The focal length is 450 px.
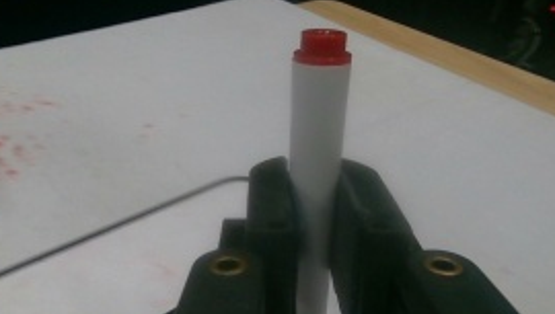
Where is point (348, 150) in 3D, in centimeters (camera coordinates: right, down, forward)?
(4.3, -0.3, 27.0)

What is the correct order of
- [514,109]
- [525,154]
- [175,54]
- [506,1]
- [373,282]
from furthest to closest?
[506,1]
[175,54]
[514,109]
[525,154]
[373,282]

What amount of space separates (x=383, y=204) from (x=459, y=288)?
0.022 metres

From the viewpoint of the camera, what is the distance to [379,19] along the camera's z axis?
0.516m

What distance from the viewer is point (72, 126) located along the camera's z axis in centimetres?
28.7

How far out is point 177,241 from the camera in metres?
0.201

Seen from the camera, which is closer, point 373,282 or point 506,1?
point 373,282

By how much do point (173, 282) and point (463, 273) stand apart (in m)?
0.138

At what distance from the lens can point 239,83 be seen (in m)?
0.341

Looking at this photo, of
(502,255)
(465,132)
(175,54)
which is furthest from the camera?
(175,54)

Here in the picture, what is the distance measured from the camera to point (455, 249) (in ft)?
0.673

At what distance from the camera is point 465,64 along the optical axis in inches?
16.46

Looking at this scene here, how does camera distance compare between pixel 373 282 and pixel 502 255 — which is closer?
pixel 373 282

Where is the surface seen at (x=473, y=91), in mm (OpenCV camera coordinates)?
(147, -49, 338)

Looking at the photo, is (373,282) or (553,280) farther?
(553,280)

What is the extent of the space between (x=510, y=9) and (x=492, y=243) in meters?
1.657

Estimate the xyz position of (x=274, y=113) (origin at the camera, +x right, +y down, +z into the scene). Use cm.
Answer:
(-0.2, -2.9, 30.4)

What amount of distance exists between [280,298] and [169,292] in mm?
113

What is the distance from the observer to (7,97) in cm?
31.6

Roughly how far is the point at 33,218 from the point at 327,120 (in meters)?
0.186

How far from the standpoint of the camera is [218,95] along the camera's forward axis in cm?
32.4

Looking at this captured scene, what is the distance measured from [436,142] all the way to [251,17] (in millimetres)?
258

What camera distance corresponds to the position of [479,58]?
43.5cm
